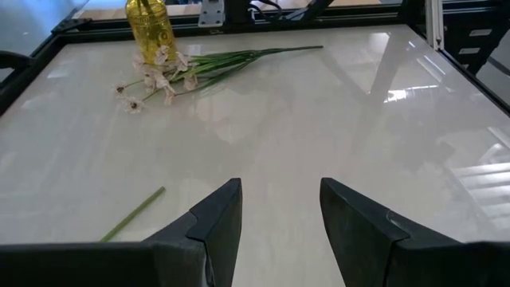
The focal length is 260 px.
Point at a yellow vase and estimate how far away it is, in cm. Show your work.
Location: (158, 32)
Edges: (134, 34), (169, 24)
Size in pixels = sqrt((169 - 134)^2 + (34 - 24)^2) = 36 px
Physical size: about 5.9 cm
Distance = focal length * physical size / size in pixels = 260 * 5.9 / 36 = 42.6 cm
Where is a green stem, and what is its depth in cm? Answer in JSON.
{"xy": [142, 206], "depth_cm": 27.1}
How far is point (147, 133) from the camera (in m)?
0.35
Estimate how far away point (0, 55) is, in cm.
41.2
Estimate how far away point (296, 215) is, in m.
0.26
